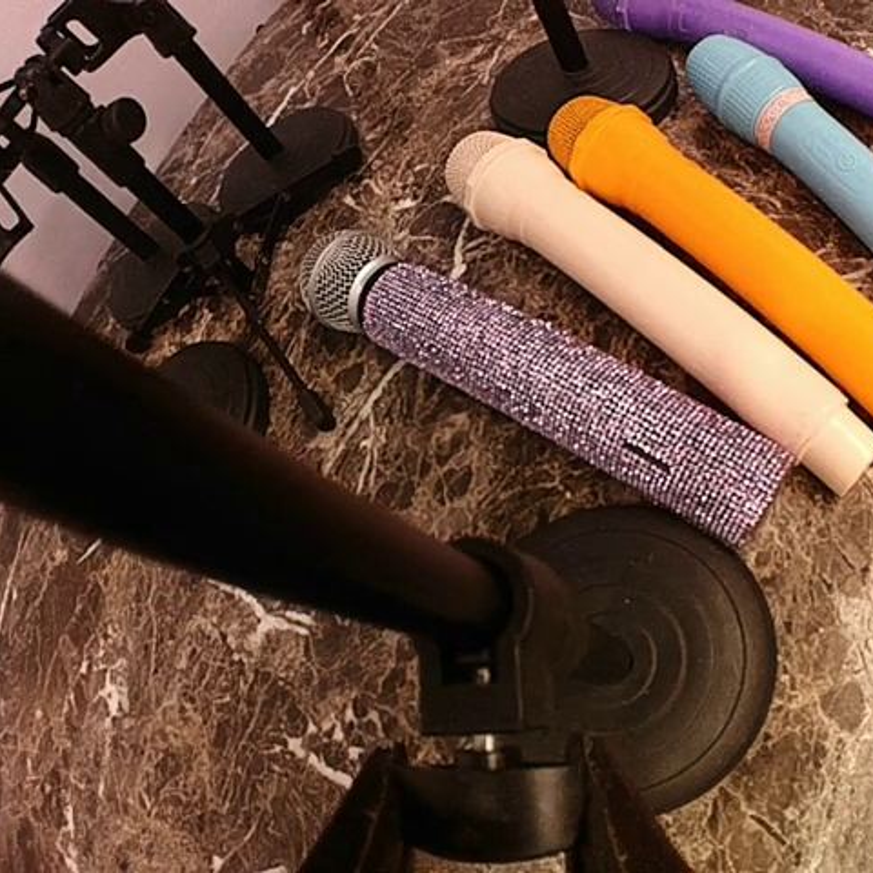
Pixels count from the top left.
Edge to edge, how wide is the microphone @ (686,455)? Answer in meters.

Around 0.036 meters, I'd say.

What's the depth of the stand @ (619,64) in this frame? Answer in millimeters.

Somewhere near 303 millimeters.

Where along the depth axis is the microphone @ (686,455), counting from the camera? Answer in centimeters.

The microphone @ (686,455) sits about 19.3 centimeters away.

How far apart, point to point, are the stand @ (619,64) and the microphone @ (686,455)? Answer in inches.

Best guess: 9.6 inches.

